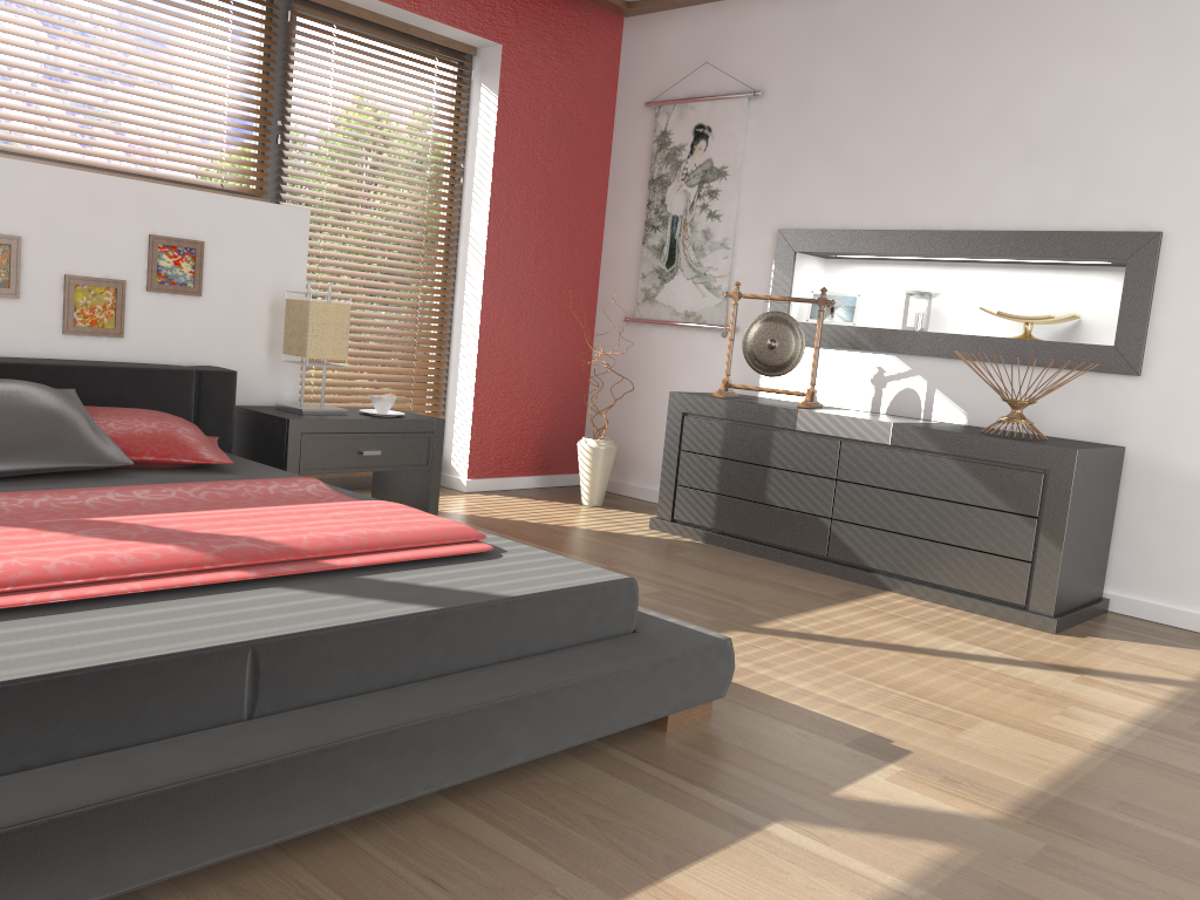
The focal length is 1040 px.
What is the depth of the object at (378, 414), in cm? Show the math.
Opposite edges: (359, 412), (405, 413)
True span ≈ 18.5 cm
Apparent span = √((405 - 359)² + (413 - 412)²) = 46 px
Depth = focal length · true span / apparent span = 1040 · 18.5 / 46 = 418.3 cm
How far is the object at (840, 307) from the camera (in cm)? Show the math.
Opposite edges: (810, 307), (856, 307)
True span ≈ 20.8 cm
Apparent span = 856 - 810 = 46 px
Depth = focal length · true span / apparent span = 1040 · 20.8 / 46 = 470.3 cm
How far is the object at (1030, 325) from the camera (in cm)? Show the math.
Opposite edges: (981, 310), (1080, 318)
True span ≈ 39.2 cm
Apparent span = √((1080 - 981)² + (318 - 310)²) = 99 px
Depth = focal length · true span / apparent span = 1040 · 39.2 / 99 = 411.8 cm
